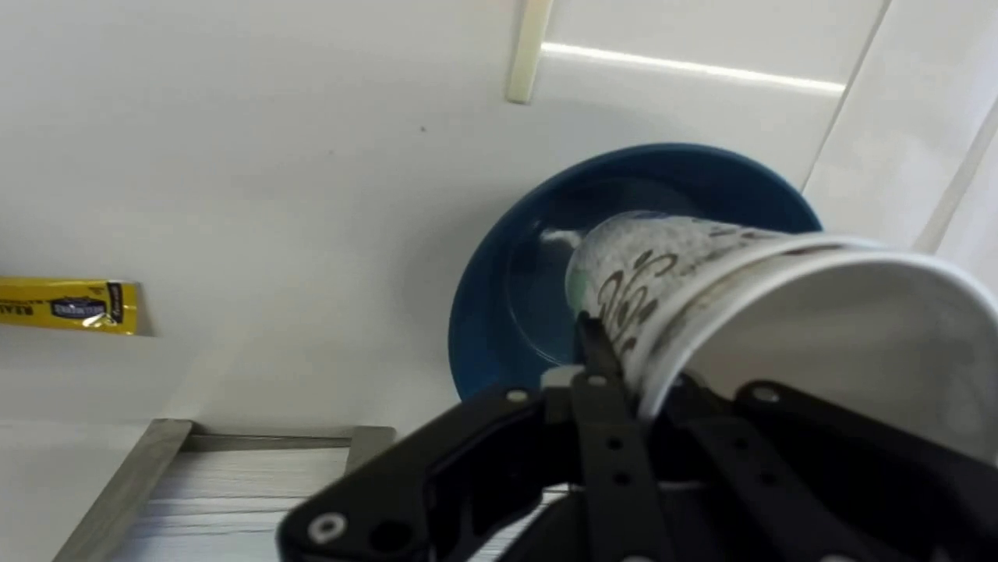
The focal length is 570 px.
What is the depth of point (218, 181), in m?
0.276
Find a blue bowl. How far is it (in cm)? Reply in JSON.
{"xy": [691, 180], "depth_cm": 25.9}
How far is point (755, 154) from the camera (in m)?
0.290
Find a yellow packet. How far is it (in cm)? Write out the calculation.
Pixel: (91, 305)
Endpoints: (66, 329), (69, 279)
Apparent size = sqrt((69 - 66)^2 + (329 - 279)^2) = 50 px
Physical size: about 2.7 cm
Distance from the camera = focal length * physical size / apparent size = 570 * 2.7 / 50 = 30.8 cm
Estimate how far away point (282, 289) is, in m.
0.305
